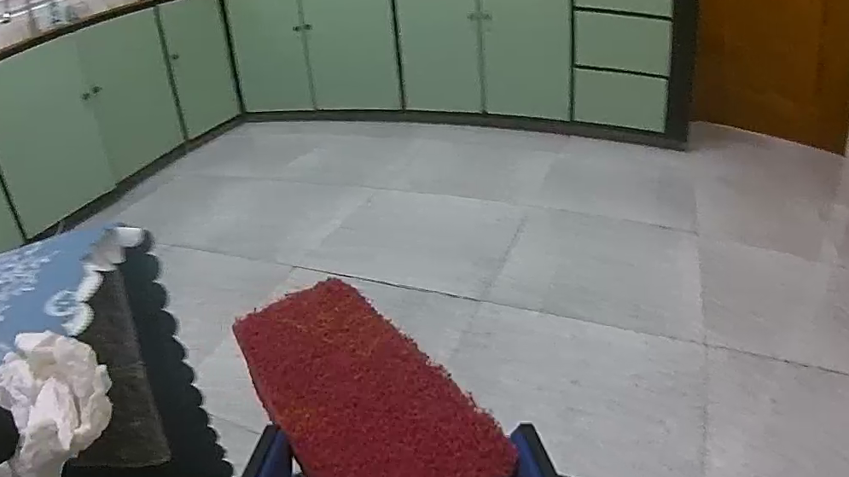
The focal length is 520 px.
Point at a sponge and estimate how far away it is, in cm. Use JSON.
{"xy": [396, 450], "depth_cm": 11.0}
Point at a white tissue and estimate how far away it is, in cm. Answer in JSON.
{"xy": [55, 385], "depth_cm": 13.0}
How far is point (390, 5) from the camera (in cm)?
185.7
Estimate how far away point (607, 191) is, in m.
1.48
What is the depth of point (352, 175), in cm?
174.4
